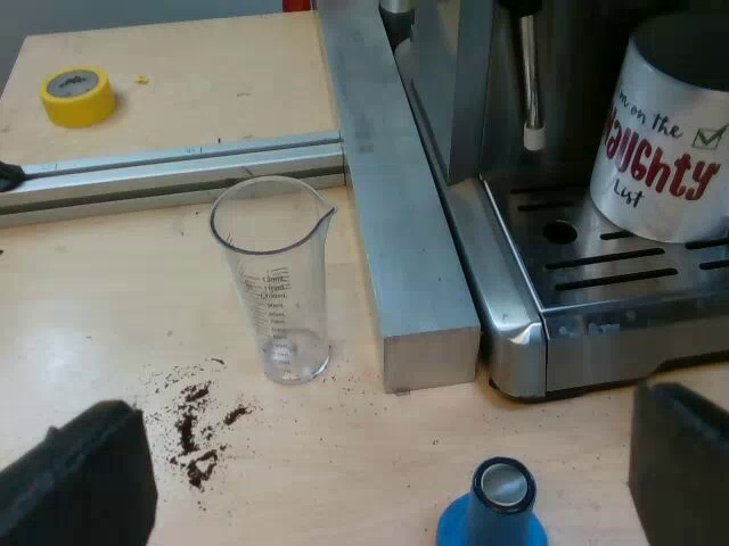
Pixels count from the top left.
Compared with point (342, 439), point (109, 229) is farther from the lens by 11.7 centimeters.
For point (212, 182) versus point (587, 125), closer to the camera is point (587, 125).
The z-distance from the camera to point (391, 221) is 41.5 centimeters.
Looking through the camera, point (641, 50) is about 33.1 centimeters away.
